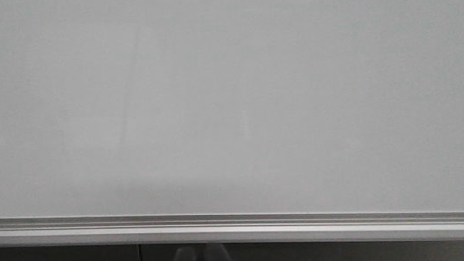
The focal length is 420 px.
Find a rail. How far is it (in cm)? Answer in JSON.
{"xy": [268, 227], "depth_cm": 26.3}
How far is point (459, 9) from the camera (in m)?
0.202
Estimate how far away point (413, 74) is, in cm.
21.7
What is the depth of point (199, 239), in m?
0.263
